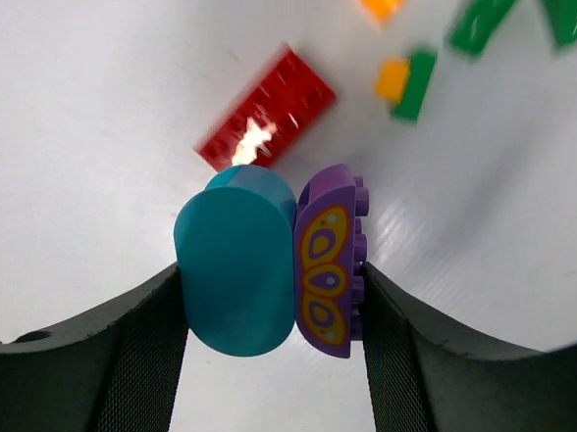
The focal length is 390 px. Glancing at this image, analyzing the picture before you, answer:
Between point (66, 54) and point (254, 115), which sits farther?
point (66, 54)

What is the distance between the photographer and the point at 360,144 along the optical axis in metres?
0.191

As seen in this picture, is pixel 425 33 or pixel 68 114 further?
pixel 68 114

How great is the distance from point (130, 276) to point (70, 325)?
14.5 cm

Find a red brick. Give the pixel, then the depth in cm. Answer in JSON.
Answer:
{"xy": [268, 109], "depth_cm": 17.3}

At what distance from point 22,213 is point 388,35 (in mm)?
220

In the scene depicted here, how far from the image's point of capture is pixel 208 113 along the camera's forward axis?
0.195 meters

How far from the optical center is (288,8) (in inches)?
7.07

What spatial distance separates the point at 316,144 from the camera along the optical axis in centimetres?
19.3

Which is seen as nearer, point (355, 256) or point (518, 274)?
point (355, 256)

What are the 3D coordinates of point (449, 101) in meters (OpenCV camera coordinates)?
(0.077, -0.055, 0.182)

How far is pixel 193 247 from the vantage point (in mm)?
128

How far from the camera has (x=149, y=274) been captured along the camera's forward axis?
0.721 feet

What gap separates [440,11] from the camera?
0.568 feet

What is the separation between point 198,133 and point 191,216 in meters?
0.087

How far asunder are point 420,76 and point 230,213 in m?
0.106

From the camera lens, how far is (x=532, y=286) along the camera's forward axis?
7.80 inches

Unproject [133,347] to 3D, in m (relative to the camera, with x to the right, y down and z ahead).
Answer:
(-0.037, 0.032, 0.091)
